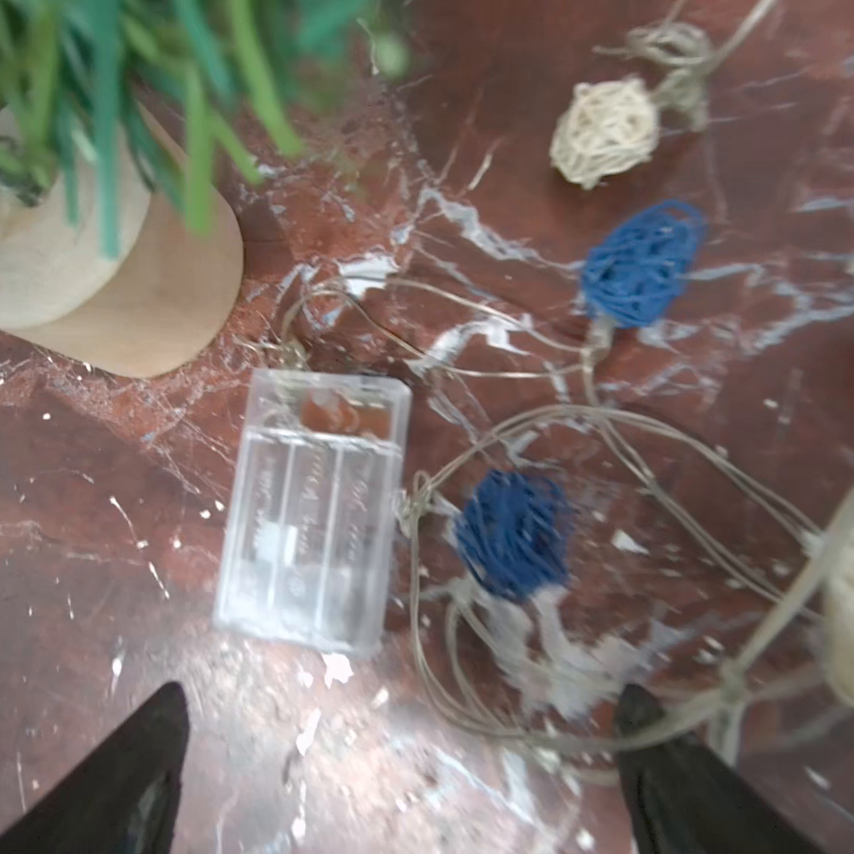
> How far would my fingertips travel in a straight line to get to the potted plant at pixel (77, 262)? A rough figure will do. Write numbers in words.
fourteen centimetres
